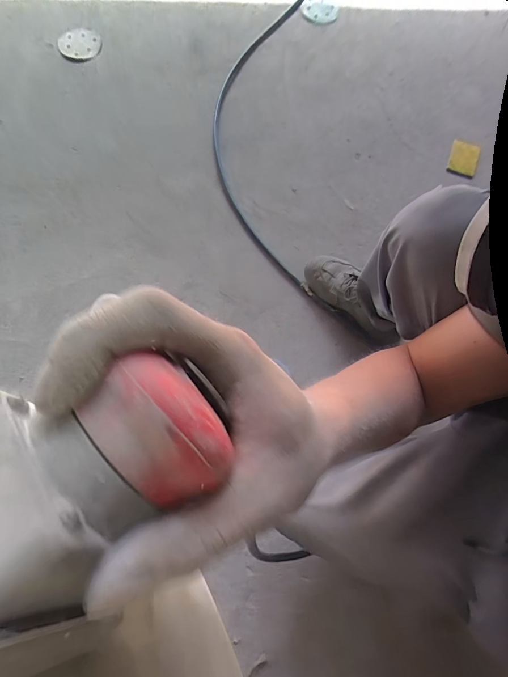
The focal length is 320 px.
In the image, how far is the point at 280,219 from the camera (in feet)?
2.68

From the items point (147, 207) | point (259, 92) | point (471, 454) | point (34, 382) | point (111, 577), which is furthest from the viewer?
point (259, 92)

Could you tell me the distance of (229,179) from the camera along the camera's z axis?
80.8 cm

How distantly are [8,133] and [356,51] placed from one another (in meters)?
0.98

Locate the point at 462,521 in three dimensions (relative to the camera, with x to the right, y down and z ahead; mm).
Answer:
(239, 211, 370)

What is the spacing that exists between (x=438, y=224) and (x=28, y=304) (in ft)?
2.58

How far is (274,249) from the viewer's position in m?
0.79

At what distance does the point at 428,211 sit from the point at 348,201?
555mm

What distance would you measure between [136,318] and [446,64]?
1.33 m

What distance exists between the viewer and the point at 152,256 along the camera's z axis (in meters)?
0.74

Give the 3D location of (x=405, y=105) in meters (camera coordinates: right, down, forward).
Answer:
(0.433, -0.665, 0.920)

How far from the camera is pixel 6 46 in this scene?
796mm

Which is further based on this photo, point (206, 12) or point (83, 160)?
point (206, 12)

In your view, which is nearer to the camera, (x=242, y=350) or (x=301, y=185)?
(x=242, y=350)

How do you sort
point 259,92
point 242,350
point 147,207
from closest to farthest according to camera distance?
1. point 242,350
2. point 147,207
3. point 259,92

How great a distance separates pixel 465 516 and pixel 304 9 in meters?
1.36

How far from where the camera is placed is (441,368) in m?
0.30

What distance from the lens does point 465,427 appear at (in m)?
0.37

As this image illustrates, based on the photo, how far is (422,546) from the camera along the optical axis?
1.246 ft

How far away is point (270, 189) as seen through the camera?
82.5cm

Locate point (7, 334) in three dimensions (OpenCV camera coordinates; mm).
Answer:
(-539, -8, 704)

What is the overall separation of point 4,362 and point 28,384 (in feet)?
0.23

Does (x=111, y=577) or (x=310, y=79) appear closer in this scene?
(x=111, y=577)
